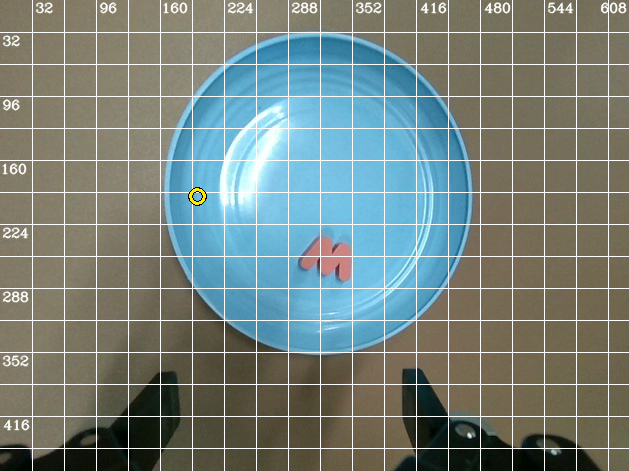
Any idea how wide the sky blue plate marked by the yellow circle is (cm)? 19.7 centimetres
